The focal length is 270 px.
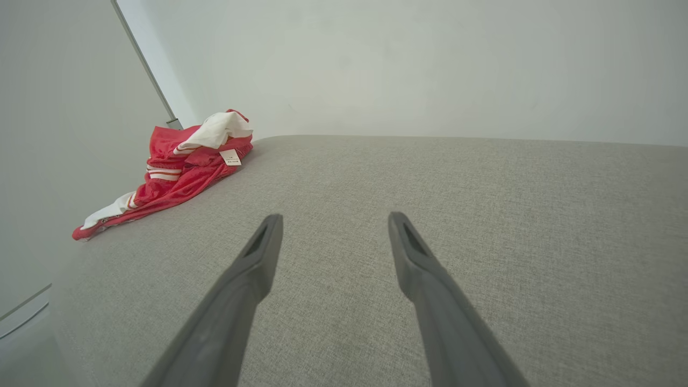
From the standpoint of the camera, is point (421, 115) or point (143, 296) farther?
point (421, 115)

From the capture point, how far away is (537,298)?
0.162m

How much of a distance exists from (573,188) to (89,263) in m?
0.543

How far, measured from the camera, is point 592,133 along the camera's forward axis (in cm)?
43.8

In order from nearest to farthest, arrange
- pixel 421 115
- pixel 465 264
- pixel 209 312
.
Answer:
pixel 209 312 < pixel 465 264 < pixel 421 115

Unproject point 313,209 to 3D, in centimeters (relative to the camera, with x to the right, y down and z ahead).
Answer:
(-3.6, -0.6, 29.0)

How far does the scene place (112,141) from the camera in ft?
2.717

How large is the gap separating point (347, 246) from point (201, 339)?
178mm

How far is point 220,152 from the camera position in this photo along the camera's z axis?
42.3 cm

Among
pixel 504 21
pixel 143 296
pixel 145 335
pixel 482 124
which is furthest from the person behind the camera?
pixel 482 124

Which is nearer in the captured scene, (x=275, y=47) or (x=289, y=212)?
(x=289, y=212)

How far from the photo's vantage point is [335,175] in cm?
34.4

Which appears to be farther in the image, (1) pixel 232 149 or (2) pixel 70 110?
(2) pixel 70 110

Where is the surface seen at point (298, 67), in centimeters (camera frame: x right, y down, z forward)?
(-12.4, -38.2, 67.7)

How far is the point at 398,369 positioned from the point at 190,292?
19.6cm

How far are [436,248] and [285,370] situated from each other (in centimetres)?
14.0

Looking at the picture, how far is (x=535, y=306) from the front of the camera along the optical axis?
15.9 centimetres

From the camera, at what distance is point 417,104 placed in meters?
0.573

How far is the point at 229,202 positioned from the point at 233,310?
0.307m

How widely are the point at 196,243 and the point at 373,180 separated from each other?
0.703 ft

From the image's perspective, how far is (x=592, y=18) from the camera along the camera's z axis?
1.197ft

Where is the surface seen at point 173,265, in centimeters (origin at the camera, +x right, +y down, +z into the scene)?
(-18.2, 5.3, 27.5)

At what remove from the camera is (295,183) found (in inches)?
13.76
